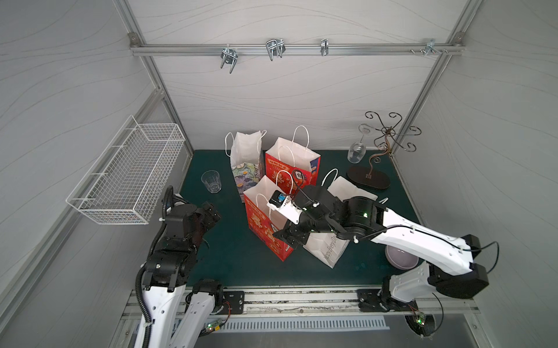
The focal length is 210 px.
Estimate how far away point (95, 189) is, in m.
0.598
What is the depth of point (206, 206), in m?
0.619
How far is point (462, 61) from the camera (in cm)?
80.5
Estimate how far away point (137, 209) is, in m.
0.563
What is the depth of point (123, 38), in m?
0.763
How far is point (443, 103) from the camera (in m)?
0.891
